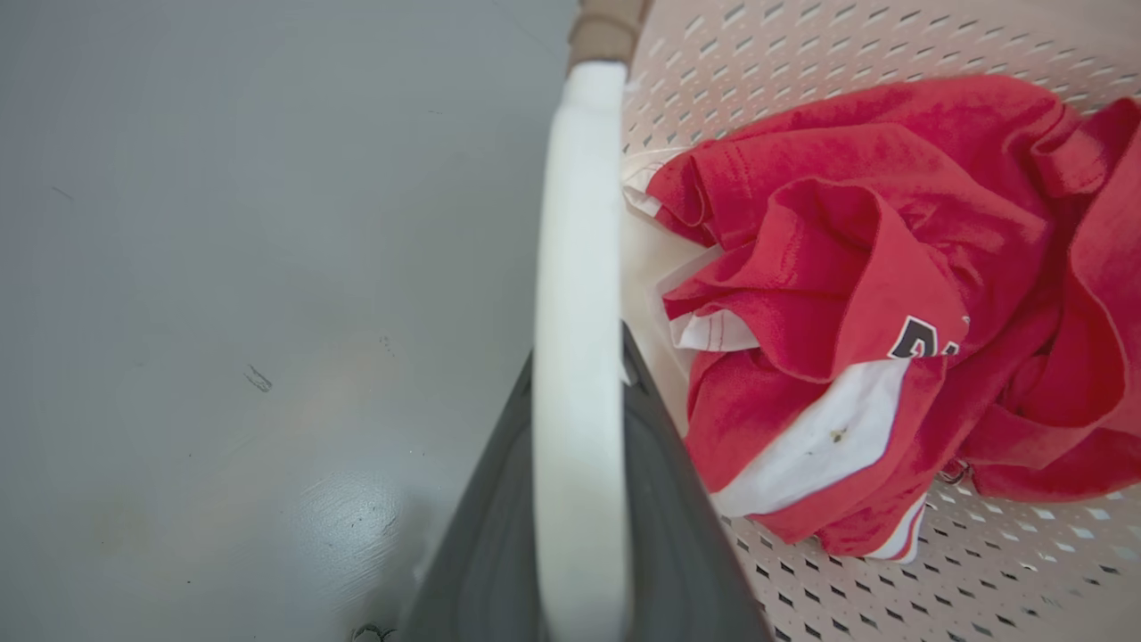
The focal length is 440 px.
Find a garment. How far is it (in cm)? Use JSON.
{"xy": [905, 317], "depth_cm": 13.4}
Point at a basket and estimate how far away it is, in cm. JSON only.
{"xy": [1023, 573], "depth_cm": 16.4}
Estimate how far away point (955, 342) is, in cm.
14.5
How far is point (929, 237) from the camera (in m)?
0.15
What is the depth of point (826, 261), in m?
0.14
